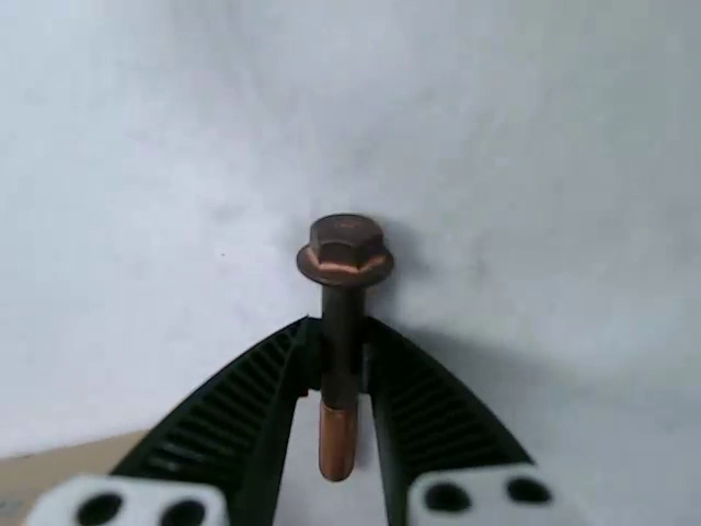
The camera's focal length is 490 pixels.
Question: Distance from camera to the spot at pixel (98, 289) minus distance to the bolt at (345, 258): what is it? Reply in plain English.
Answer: It's 4.1 cm deeper.

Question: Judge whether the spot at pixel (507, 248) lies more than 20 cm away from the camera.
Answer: No

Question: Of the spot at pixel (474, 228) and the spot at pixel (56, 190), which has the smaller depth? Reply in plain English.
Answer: The spot at pixel (474, 228).

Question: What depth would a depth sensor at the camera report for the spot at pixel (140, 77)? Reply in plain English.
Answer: I'd say 12.0 cm.

